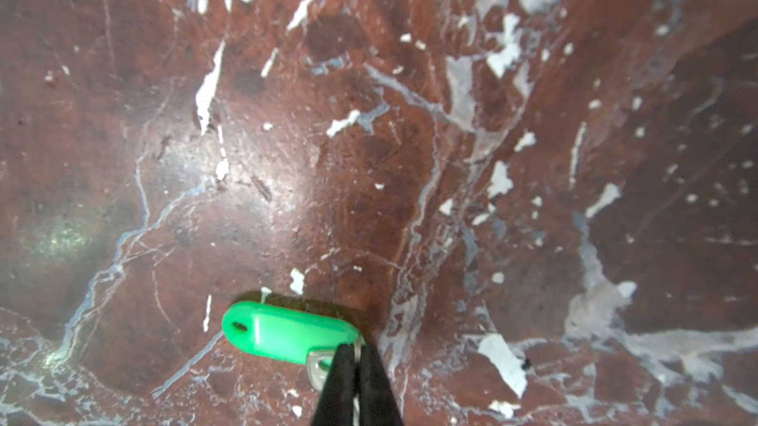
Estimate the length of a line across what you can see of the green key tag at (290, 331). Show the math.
Actual size: about 1.8 cm
Opposite edges: (284, 361), (295, 310)
Size in the image = sqrt((295 - 284)^2 + (361 - 310)^2) = 52 px
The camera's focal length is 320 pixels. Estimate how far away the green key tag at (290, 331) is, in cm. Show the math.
Depth = focal length * actual size / size in the image = 320 * 1.8 / 52 = 11.1 cm
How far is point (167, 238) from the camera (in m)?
0.102
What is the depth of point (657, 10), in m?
0.071
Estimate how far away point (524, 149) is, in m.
0.083
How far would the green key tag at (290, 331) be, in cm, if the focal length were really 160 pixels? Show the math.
Depth = focal length * actual size / size in the image = 160 * 1.8 / 52 = 5.5 cm
